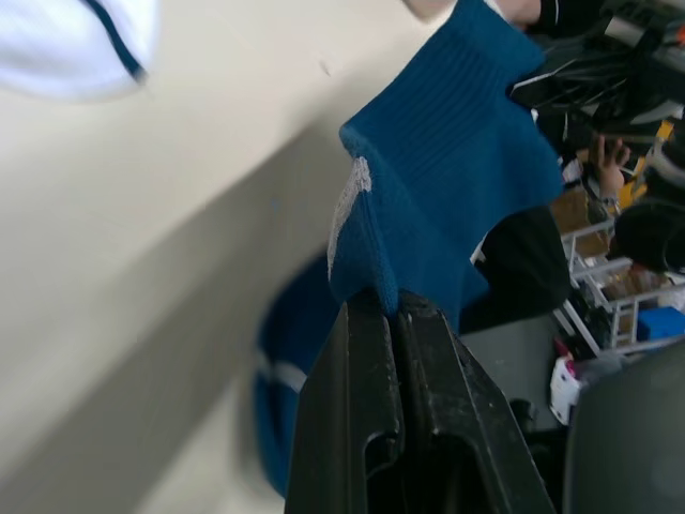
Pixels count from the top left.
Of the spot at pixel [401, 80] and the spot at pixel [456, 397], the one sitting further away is the spot at pixel [401, 80].
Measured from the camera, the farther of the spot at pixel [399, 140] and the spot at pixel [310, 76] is the spot at pixel [310, 76].
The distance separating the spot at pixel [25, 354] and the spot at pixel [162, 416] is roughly 43 millimetres.
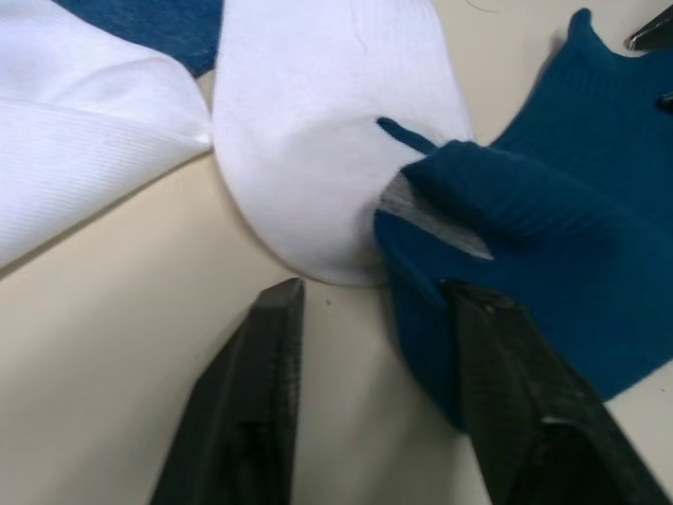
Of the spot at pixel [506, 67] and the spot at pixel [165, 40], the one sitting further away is the spot at pixel [506, 67].
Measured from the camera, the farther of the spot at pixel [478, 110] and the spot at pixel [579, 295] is the spot at pixel [478, 110].
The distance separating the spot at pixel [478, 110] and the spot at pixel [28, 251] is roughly 141 millimetres.
